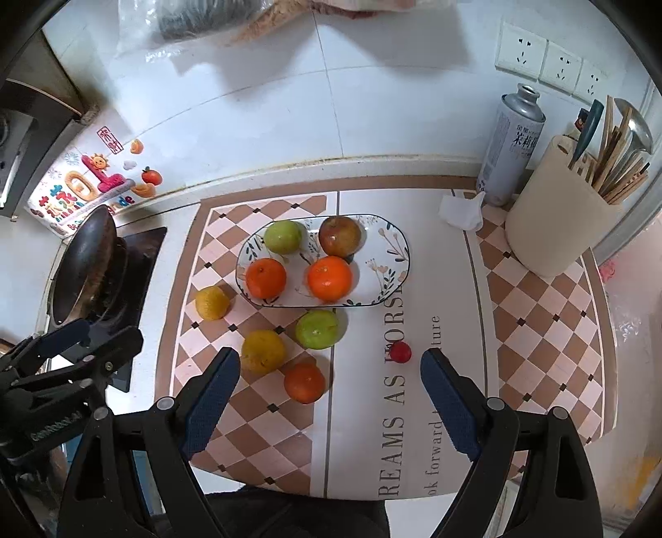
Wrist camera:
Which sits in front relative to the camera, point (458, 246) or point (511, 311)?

point (511, 311)

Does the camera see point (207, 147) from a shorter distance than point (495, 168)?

no

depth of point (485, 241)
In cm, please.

38.2 centimetres

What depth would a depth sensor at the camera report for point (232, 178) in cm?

49.1 centimetres

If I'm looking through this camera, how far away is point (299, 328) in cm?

33.5 centimetres

